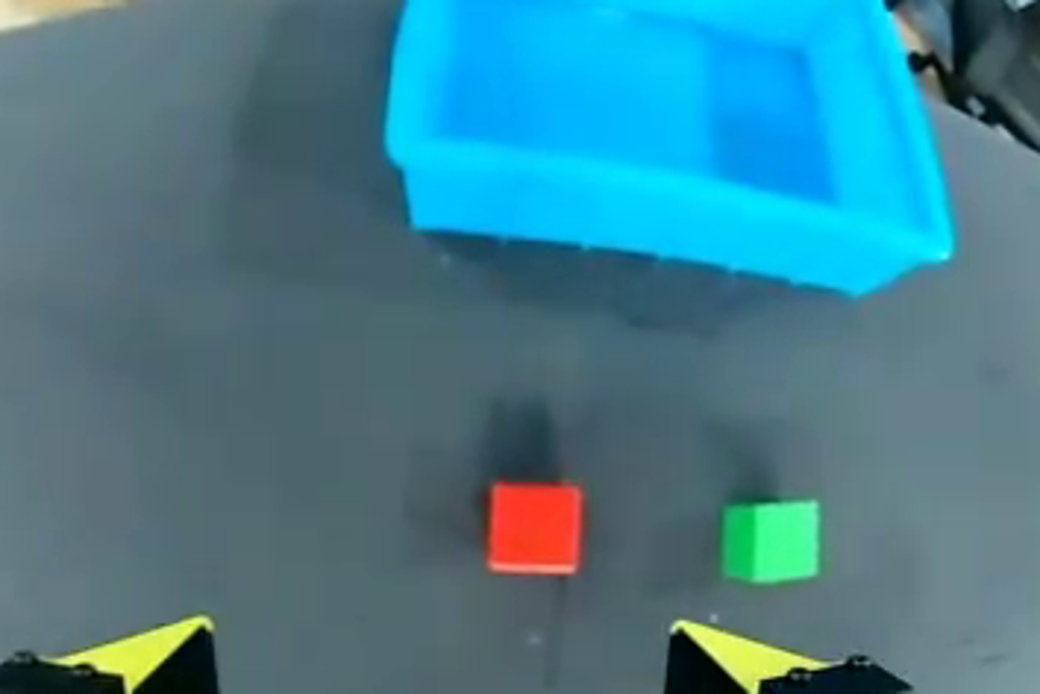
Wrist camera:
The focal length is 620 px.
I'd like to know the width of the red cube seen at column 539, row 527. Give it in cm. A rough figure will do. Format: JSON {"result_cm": 3}
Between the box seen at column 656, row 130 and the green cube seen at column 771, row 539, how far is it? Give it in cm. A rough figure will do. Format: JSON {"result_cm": 19}
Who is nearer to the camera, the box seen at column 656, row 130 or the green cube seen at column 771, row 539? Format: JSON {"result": "green cube"}
